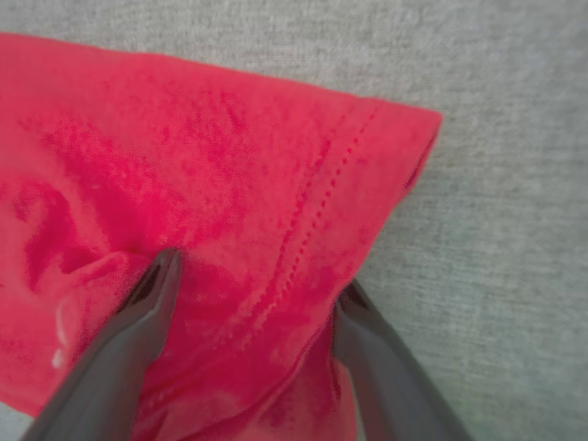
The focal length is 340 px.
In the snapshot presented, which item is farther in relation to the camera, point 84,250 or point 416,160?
point 84,250

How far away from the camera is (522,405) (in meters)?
0.093

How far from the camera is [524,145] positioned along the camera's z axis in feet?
0.269

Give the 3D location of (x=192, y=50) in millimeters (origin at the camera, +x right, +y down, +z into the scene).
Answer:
(-28, -47, 92)

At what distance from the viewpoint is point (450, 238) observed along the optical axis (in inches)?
3.48

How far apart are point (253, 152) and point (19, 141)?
83 mm

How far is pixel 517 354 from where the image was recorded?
91 mm

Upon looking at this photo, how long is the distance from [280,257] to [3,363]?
0.438ft

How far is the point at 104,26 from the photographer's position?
0.096 m

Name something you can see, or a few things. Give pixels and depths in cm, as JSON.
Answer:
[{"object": "garment", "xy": [137, 153], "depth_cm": 9.7}]

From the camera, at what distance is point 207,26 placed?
0.295 feet

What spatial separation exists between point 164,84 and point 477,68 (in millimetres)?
75

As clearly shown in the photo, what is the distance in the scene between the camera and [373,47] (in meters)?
0.084

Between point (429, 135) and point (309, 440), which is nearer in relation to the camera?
point (429, 135)

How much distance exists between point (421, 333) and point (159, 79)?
97mm

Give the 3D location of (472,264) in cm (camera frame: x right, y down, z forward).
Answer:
(4.1, 1.1, 8.9)

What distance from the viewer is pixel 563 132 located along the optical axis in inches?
3.15
